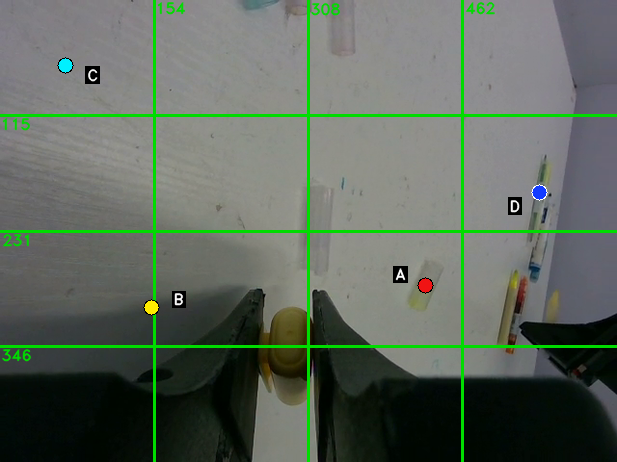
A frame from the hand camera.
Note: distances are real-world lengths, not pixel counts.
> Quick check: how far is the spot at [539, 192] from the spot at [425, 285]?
Between the spot at [539, 192] and the spot at [425, 285], the distance is 39.0 centimetres.
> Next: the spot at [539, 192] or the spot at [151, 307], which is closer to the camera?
The spot at [539, 192] and the spot at [151, 307] differ in depth, and the closer of them is the spot at [151, 307].
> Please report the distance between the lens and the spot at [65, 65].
The camera's distance to the spot at [65, 65] comes out to 9.9 centimetres.
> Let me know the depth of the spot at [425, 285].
Measured from the camera, the spot at [425, 285] is 29.2 centimetres away.
